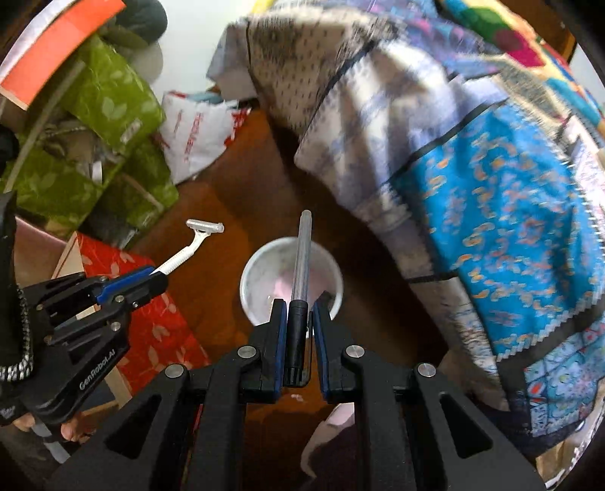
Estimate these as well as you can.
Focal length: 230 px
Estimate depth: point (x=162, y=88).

About 62.4 cm.

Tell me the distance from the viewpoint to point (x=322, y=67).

About 18.5 cm.

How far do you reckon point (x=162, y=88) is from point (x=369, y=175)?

About 89.1 cm.

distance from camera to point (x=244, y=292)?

About 40.4 cm.

